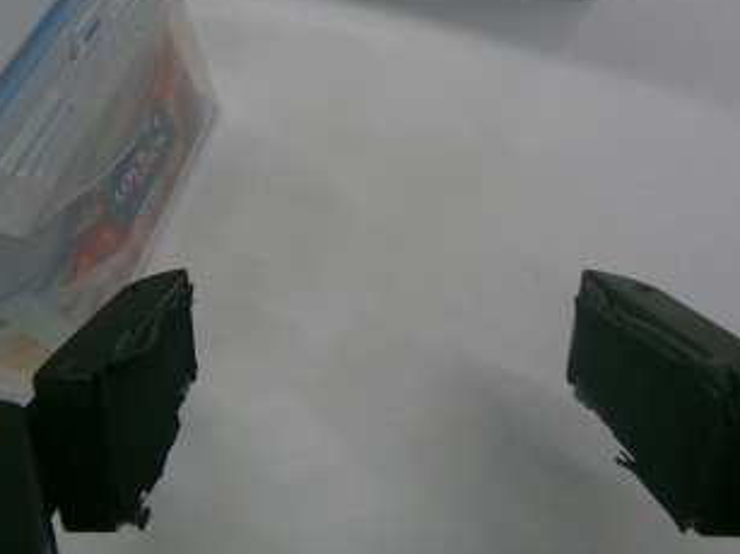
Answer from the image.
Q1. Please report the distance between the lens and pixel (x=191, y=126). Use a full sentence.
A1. Pixel (x=191, y=126) appears at a camera distance of 0.162 meters.

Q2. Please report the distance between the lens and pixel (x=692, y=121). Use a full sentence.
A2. Pixel (x=692, y=121) appears at a camera distance of 0.167 meters.

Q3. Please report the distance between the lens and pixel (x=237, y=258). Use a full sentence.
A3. Pixel (x=237, y=258) appears at a camera distance of 0.147 meters.

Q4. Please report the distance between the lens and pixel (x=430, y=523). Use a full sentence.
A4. Pixel (x=430, y=523) appears at a camera distance of 0.116 meters.

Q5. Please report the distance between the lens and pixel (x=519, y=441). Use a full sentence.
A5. Pixel (x=519, y=441) appears at a camera distance of 0.124 meters.

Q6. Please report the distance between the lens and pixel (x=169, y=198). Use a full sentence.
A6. Pixel (x=169, y=198) appears at a camera distance of 0.157 meters.

